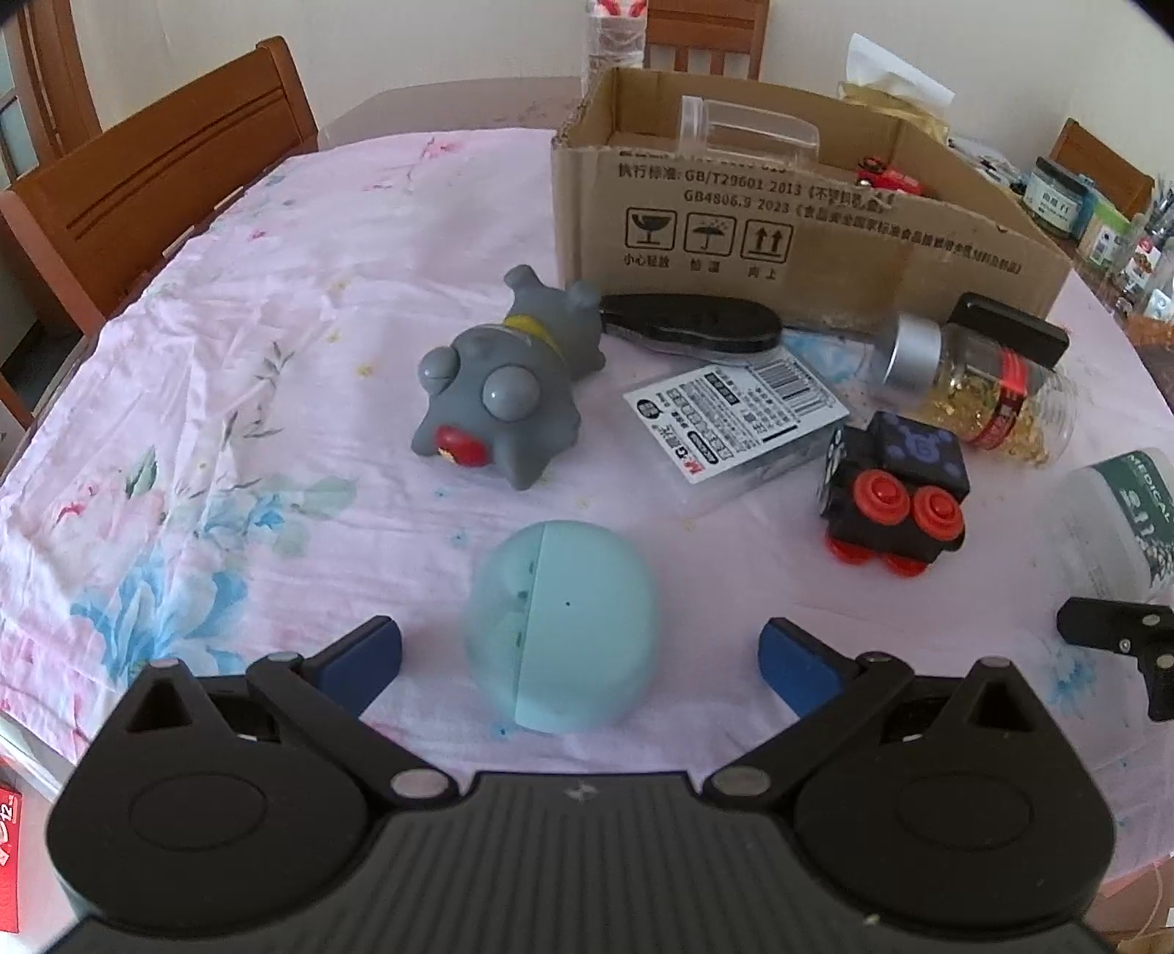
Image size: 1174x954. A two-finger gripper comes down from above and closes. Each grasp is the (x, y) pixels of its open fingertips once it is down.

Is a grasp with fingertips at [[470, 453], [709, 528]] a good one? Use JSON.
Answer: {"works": false, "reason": "finger_hits_object"}

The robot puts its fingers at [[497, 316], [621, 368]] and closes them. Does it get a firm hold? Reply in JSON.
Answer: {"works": true}

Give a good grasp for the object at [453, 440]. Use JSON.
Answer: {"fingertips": [[400, 431], [616, 355]]}

